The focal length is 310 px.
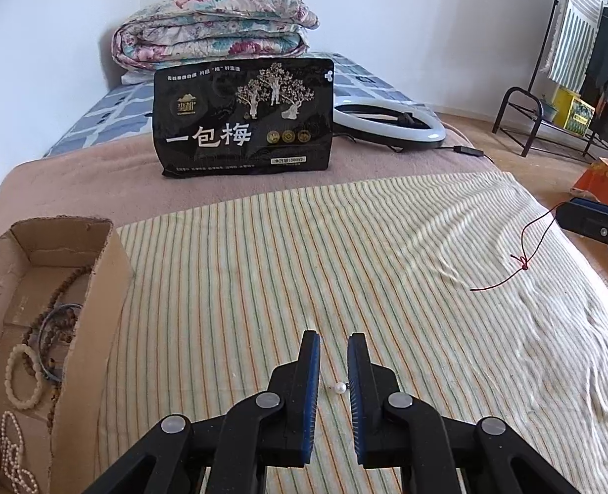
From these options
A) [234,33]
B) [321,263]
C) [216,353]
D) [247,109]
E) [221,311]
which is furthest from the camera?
[234,33]

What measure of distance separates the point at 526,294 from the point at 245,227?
0.317 m

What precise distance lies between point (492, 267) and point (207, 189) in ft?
1.151

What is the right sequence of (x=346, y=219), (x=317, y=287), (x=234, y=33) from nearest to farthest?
(x=317, y=287) → (x=346, y=219) → (x=234, y=33)

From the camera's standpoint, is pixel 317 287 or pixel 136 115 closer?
pixel 317 287

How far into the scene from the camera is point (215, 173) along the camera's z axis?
38.9 cm

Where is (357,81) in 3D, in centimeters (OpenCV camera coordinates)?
(16.7, -55.8, 90.5)

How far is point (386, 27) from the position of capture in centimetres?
131.5

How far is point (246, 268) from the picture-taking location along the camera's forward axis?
0.275 metres

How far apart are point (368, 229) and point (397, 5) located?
5.355 feet

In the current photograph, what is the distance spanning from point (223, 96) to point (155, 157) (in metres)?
0.164

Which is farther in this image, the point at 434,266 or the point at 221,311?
the point at 434,266

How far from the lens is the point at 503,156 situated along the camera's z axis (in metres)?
1.362

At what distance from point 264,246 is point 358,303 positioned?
4.18 inches

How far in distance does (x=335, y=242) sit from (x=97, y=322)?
0.229 meters

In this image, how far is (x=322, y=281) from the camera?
0.268m

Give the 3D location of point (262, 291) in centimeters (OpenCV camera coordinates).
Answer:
(-3.6, 3.8, 25.8)

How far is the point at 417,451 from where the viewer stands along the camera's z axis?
5.6 centimetres

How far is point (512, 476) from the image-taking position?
40 mm

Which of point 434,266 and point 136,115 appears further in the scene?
point 136,115

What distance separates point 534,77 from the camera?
1198mm

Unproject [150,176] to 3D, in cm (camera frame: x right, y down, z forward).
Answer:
(-21.9, -10.2, 38.9)

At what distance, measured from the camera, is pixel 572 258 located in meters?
0.316
